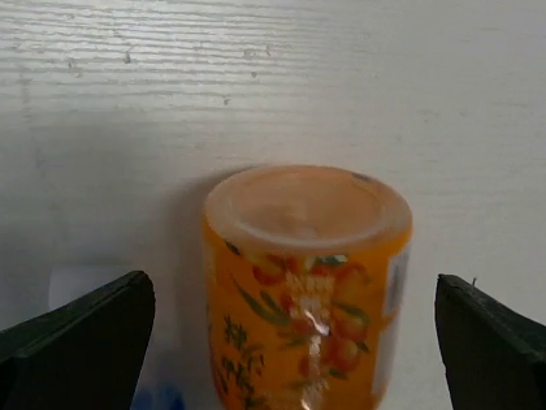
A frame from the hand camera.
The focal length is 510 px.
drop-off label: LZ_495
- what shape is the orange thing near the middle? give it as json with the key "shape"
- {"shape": "cylinder"}
- In three-dimensional space, how far apart are the spot at (529, 64) and the orange bottle seen at (304, 328)? Reply in plain English.
- Around 174 millimetres, point to point.
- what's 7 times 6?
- 7 times 6 is 42.
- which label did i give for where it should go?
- the label you gave is LZ_495.
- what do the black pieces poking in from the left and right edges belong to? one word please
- gripper
- Camera-wise, the spot at (410, 103) or the orange bottle seen at (304, 328), which is closer? Reply in plain English.
- The closer one is the orange bottle seen at (304, 328).
- Depth estimate for the spot at (108, 112), please. Reply in plain English.
- The camera is 179 millimetres from the spot at (108, 112).
- How far does the camera sit from the spot at (90, 201)? Reply in plain English.
- Depth: 182 millimetres.
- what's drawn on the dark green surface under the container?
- the surface isn't dark green, it's a pale whitish one with faint grain lines and no drawing on it.
